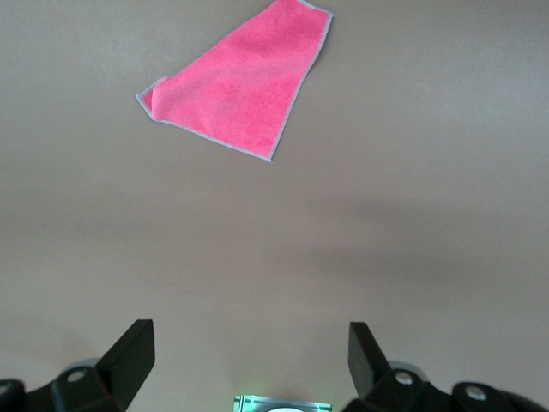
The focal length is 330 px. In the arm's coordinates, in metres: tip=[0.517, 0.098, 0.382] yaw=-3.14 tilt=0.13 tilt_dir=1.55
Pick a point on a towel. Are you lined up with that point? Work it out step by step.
Towel: at (233, 98)
Going straight down, the gripper lands at: (268, 185)
Offset right in the image ≈ -0.049 m
Offset up in the image ≈ 0.134 m
Image right, in the arm's axes = (cos(yaw), sin(yaw)) = (cos(-3.14), sin(-3.14)) = (-1.000, -0.002)
Image up, in the arm's axes = (-sin(yaw), cos(yaw)) = (0.002, -1.000)
Move = offset right × image right + offset up × image up = -0.049 × (-1.000, -0.002) + 0.134 × (0.002, -1.000) = (0.049, -0.134) m
Target = tip + move = (0.517, 0.098) + (0.049, -0.134) = (0.566, -0.036) m
Distance to move = √(0.049² + (-0.134)²) = 0.143 m
Lined up (within 0.02 m)? 0.143 ≥ 0.02, so no
